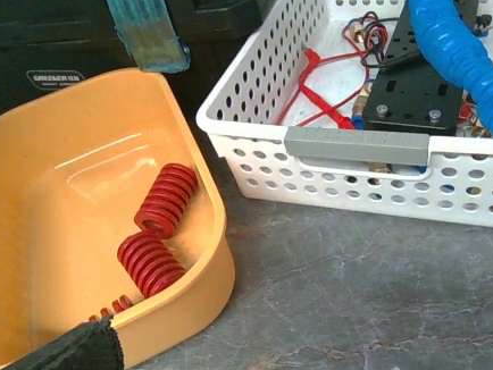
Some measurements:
Along the gripper's forward direction, how far do the fingertips have left to the blue hose at x=482, y=65? Use a full sentence.
Answer:
Moving straight along its axis, the tool tip reaches the level of the blue hose at x=482, y=65 after 15.6cm.
How far do you have to raise or lower the gripper, in its own frame, to point straight at the blue hose at x=482, y=65? Use a full sentence.
Answer:
In the tool frame, the up-or-down offset from the tool line to the blue hose at x=482, y=65 is 2.8cm up.
Which do the jaws come closer to, the white basket at x=391, y=161 or the tray at x=39, y=212? Use a full sentence.
Answer:
Comparing distances from the fingertips to the white basket at x=391, y=161 and to the tray at x=39, y=212, the shorter one belongs to the white basket.
